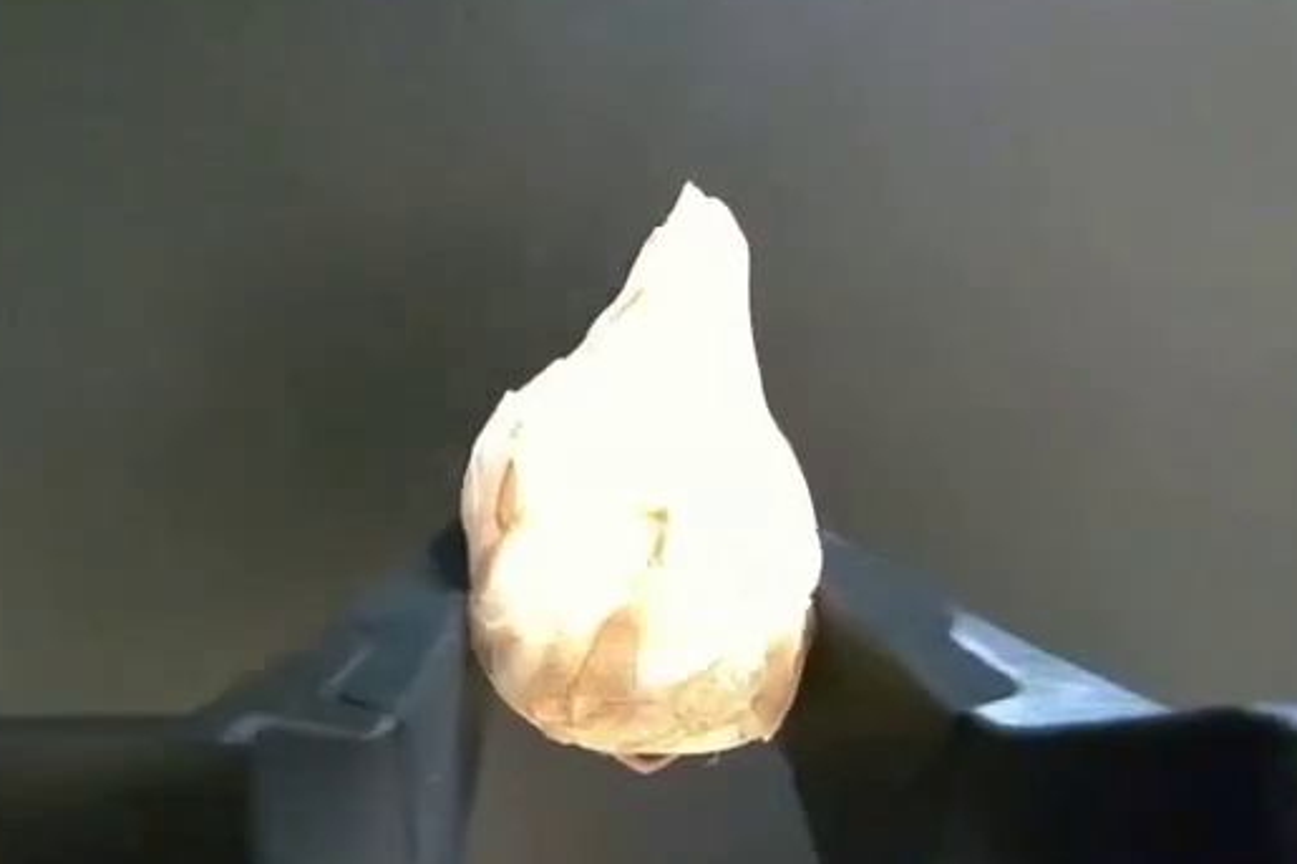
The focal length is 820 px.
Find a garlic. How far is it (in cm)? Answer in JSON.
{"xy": [635, 502], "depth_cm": 7.7}
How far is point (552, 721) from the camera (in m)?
0.079
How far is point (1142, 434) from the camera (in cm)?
15.2
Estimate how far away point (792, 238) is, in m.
0.140
